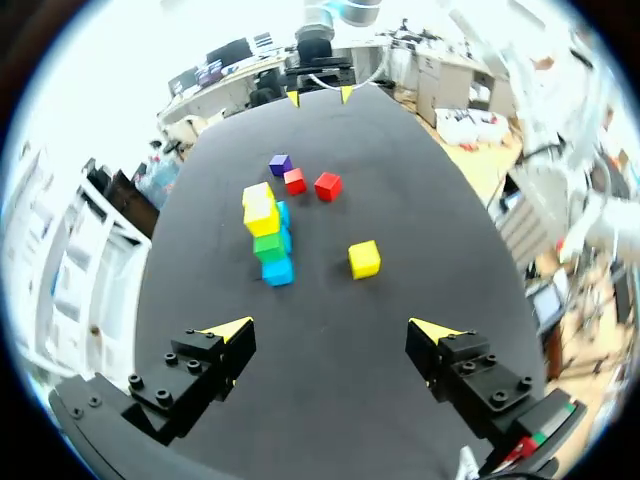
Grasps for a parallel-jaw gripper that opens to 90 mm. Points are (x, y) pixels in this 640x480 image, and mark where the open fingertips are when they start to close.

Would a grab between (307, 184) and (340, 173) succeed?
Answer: No

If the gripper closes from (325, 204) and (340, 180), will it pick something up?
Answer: Yes

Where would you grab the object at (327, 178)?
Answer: [[312, 183], [346, 199]]

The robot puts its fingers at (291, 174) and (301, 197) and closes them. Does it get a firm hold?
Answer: Yes

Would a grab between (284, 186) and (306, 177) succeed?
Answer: Yes

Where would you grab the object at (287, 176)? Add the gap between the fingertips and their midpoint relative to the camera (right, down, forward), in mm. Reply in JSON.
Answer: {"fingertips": [[282, 190], [310, 180]], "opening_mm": 51, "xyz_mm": [-59, -104, 358]}

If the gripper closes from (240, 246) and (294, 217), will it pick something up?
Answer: Yes

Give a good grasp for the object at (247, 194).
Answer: [[247, 234], [287, 223]]

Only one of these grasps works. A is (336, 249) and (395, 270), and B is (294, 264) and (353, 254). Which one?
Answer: A

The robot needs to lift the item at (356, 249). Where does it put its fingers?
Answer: [[342, 267], [385, 258]]

